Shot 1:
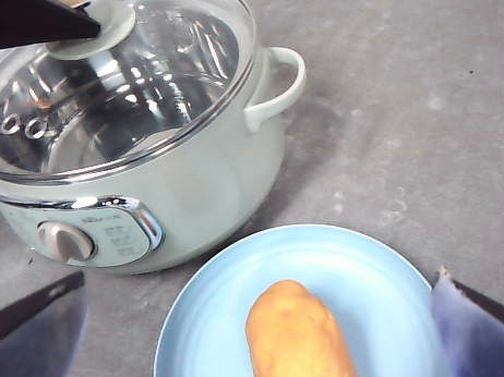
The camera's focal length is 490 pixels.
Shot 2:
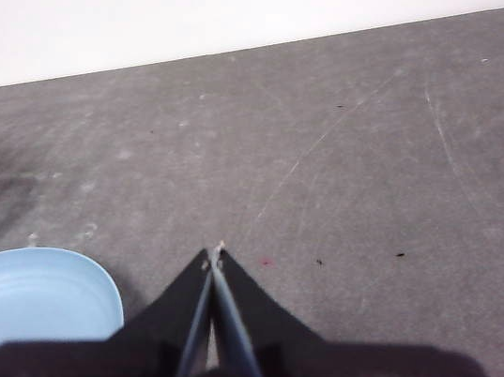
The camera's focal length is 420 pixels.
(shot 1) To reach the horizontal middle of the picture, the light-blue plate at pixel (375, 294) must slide left.
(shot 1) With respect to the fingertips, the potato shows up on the right side of the frame.
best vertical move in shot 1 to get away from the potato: up
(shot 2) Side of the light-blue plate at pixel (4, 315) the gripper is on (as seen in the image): right
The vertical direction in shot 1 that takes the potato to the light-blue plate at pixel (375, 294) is up.
